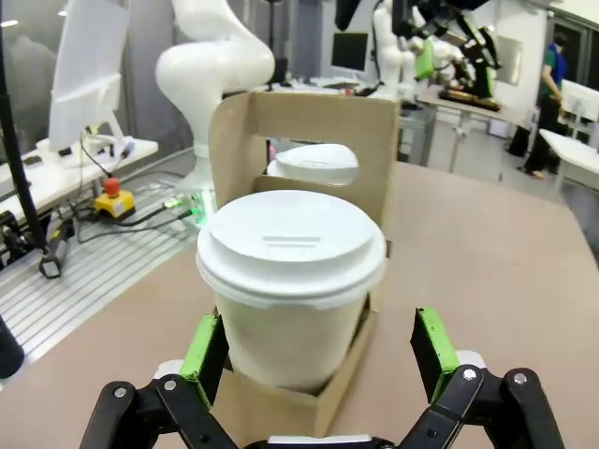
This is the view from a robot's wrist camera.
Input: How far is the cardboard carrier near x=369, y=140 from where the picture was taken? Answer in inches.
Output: Approx. 6.9 inches
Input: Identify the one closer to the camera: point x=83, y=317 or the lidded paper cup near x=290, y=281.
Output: The lidded paper cup near x=290, y=281
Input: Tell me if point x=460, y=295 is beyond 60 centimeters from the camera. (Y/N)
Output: N
